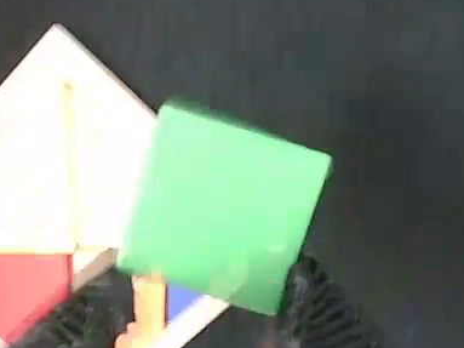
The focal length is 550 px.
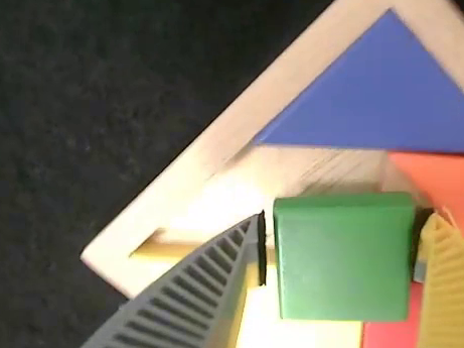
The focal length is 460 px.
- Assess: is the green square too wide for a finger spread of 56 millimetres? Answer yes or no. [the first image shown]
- no
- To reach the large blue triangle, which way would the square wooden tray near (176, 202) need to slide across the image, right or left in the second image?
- right
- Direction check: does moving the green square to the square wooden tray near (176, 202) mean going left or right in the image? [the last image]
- left
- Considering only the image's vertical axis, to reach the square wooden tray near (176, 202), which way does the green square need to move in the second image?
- up
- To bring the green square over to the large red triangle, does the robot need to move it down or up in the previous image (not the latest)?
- down
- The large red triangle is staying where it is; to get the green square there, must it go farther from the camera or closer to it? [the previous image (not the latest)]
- farther
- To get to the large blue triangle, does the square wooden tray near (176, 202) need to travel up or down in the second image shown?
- up
